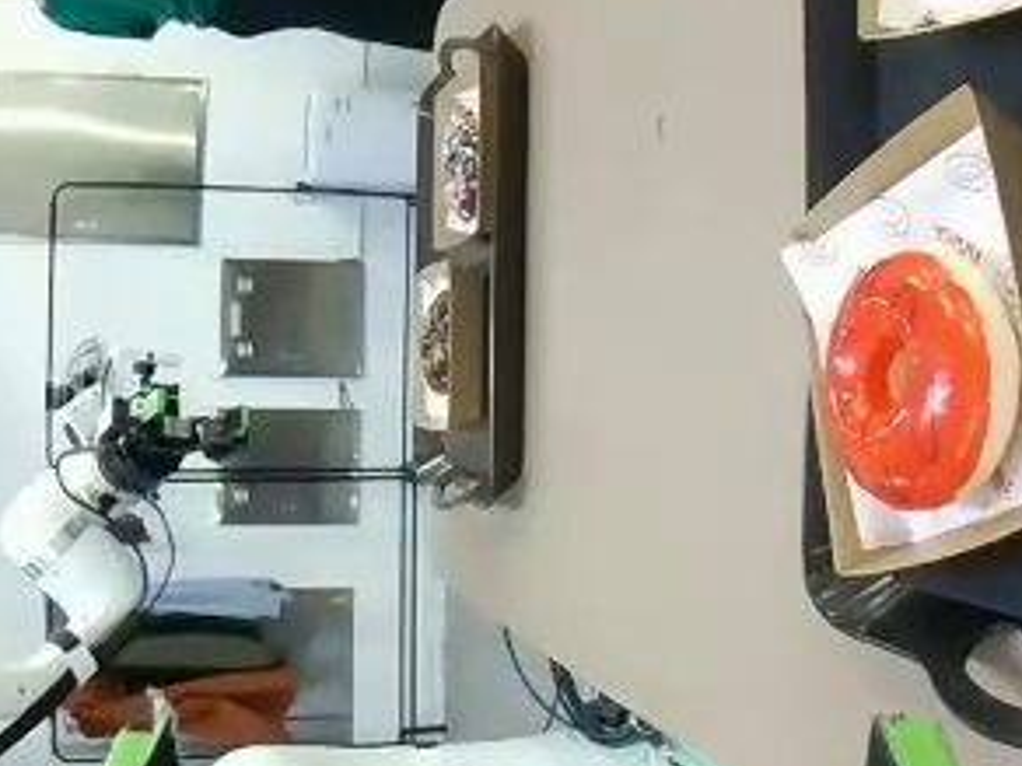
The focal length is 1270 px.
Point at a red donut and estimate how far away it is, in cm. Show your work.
Position in the image: (925, 365)
Endpoints: (920, 250), (920, 508)
Span in the image = 508 - 250 = 258 px
Actual span ~ 8.8 cm
Depth = focal length * actual span / span in the image = 1270 * 8.8 / 258 = 43.3 cm
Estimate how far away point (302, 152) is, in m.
4.42
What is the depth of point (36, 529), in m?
1.25
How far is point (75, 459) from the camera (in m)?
1.25
